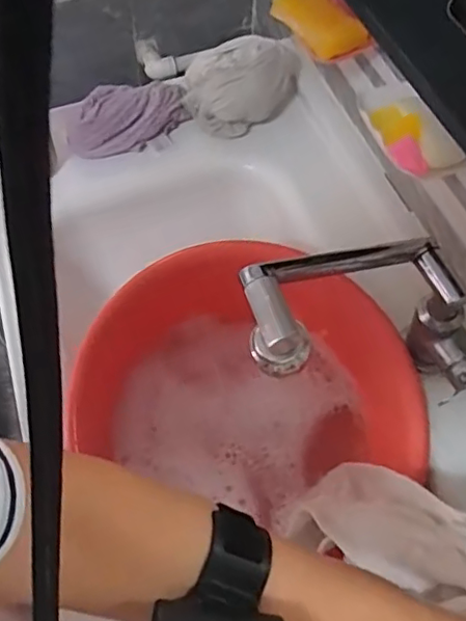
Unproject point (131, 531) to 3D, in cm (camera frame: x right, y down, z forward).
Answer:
(-5.8, 12.2, 34.5)

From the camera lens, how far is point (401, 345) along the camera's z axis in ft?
2.501

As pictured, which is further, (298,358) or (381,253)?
(381,253)

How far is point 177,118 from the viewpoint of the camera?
88.4cm

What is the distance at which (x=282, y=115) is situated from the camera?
89.4 centimetres

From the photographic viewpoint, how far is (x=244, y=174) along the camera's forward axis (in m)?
0.863

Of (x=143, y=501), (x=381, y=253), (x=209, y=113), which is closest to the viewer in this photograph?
(x=143, y=501)

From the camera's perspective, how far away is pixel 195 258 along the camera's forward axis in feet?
2.261

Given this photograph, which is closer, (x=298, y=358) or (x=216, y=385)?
(x=298, y=358)

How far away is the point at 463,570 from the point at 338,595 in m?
0.169

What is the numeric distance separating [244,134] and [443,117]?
36.4cm

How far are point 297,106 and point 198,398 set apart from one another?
462 mm

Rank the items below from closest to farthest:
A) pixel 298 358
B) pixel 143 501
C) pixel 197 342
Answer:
pixel 143 501, pixel 298 358, pixel 197 342

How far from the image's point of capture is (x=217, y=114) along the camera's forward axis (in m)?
0.850

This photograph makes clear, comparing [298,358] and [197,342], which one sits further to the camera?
[197,342]

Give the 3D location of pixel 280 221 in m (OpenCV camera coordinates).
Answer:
(0.063, -0.125, 0.843)

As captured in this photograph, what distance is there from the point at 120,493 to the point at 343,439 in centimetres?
41.6

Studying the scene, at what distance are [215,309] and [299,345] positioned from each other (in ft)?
0.818

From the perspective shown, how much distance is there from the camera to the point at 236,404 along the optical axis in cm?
72.1

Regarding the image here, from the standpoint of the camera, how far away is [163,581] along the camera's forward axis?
0.348 m

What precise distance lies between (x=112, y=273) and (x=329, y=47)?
424 mm

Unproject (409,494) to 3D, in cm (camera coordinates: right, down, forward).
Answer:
(15.9, 16.7, 59.3)

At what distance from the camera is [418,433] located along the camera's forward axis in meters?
0.760
